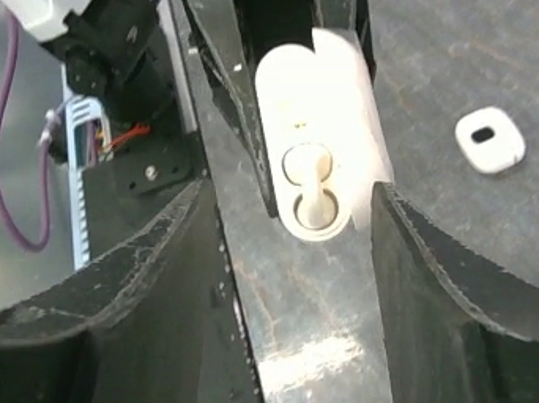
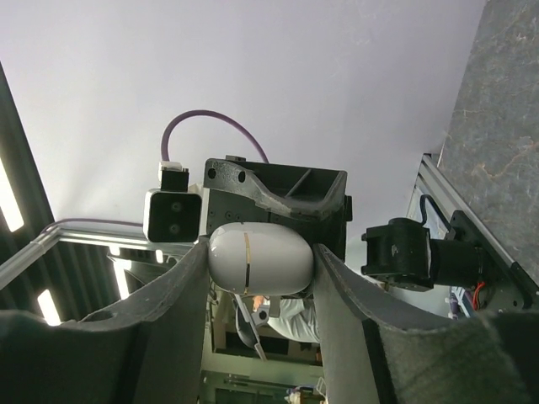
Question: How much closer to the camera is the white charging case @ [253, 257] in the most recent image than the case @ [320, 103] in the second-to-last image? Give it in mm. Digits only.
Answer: 70

